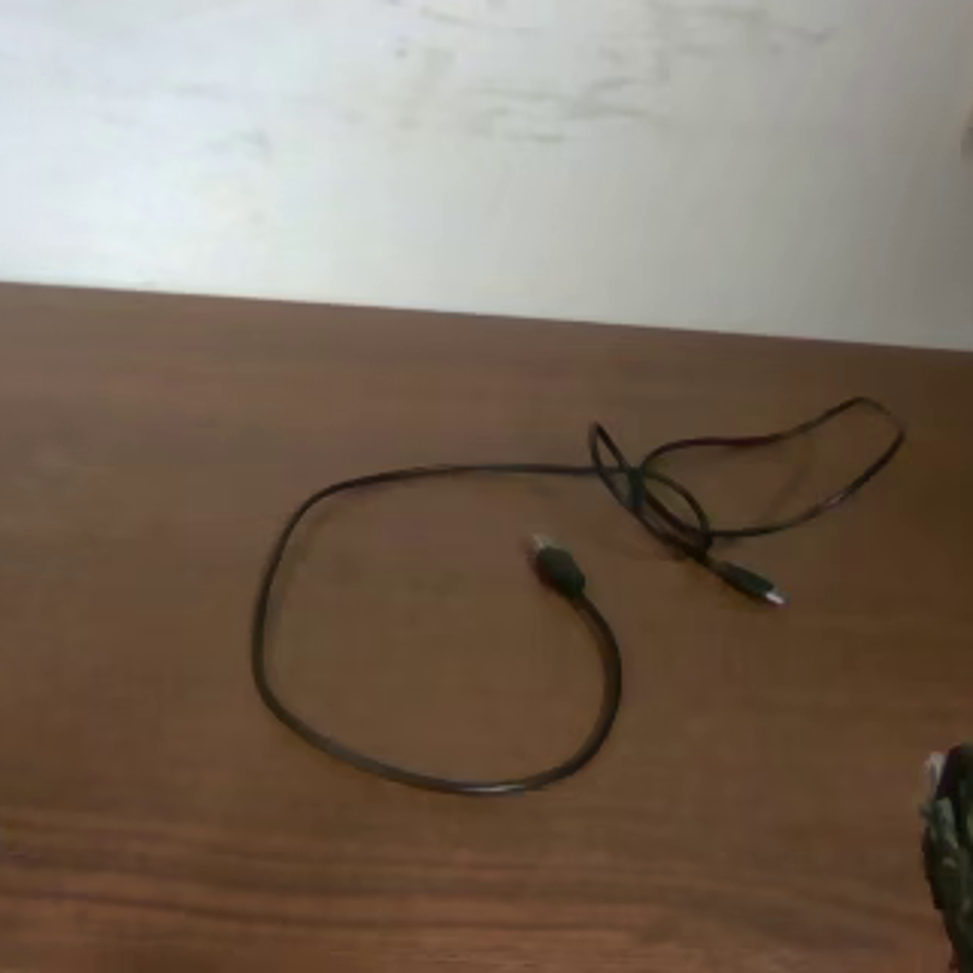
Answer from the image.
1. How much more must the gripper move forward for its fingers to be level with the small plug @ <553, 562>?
10.6 in.
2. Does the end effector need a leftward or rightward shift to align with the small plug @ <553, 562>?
Right.
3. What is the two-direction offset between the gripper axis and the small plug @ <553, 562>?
Right by 1.3 in and down by 5.7 in.
